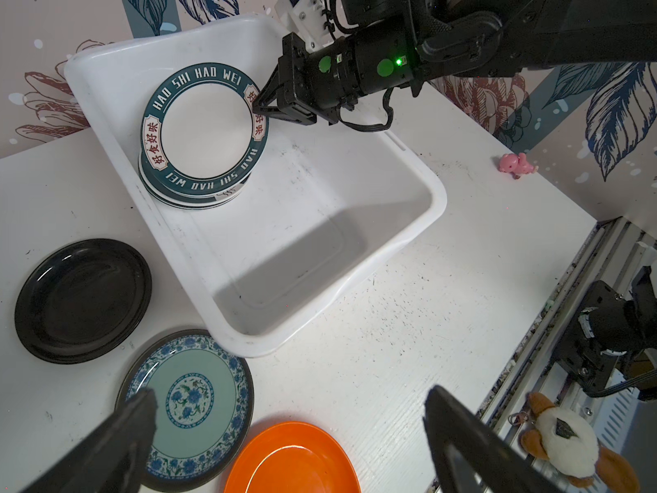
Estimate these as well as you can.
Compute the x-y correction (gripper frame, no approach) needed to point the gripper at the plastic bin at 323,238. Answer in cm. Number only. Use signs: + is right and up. (6.1, -11.2)
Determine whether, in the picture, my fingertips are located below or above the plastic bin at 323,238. below
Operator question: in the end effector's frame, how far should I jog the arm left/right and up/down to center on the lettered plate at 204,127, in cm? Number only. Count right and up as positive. (-11.6, 4.4)
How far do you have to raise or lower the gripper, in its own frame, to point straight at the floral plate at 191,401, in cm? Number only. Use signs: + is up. -21.8
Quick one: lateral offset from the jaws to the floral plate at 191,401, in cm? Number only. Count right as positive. -11.3
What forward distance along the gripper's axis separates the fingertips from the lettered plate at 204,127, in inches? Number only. 14.3
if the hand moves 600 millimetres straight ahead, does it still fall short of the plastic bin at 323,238 no
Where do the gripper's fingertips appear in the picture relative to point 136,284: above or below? below
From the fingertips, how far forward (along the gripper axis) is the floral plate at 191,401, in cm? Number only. 15.4
